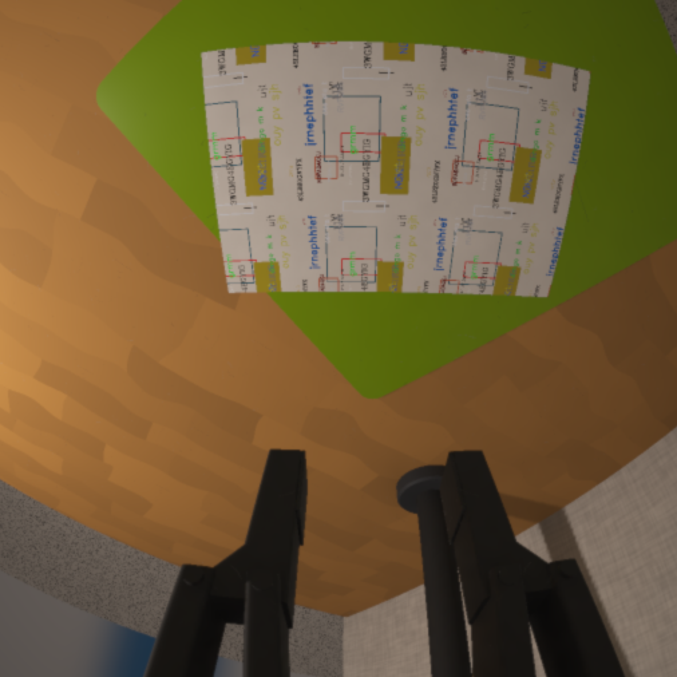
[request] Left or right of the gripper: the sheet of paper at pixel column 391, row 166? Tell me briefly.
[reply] Right, that's it.
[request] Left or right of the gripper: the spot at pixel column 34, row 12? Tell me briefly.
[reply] Left, that's it.
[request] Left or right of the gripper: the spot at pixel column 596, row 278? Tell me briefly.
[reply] Right, that's it.
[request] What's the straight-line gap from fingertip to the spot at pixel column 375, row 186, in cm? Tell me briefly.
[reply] roughly 26.2 cm
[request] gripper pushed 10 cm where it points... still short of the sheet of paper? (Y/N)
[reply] Y.
